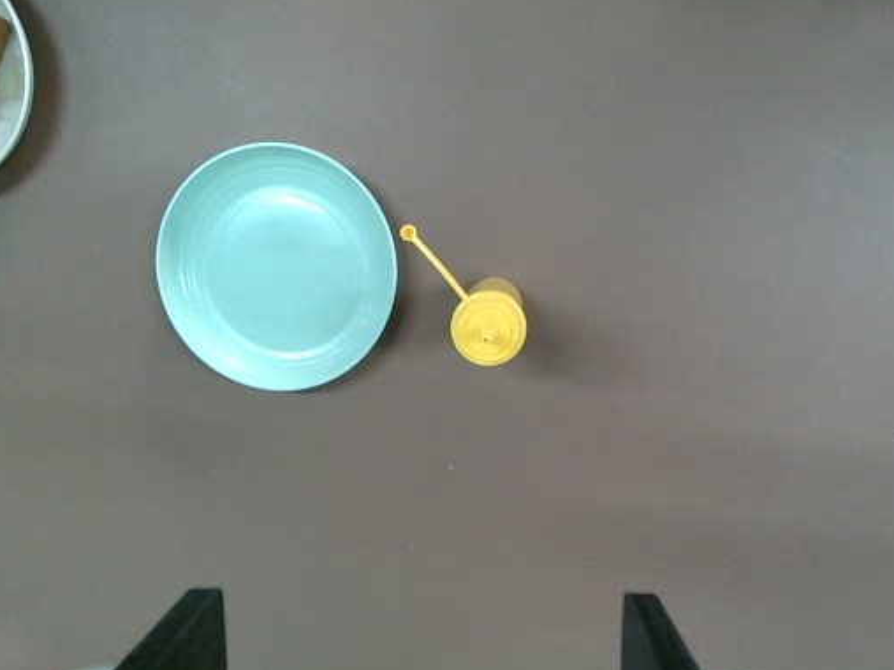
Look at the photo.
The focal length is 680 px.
[INFO] the yellow squeeze bottle near (486,322) / the mint-green plate near (277,266) distance: 9 inches.
[INFO] the mint-green plate width, estimated: 8 inches.
[INFO] viewer distance to the yellow squeeze bottle: 17 inches.
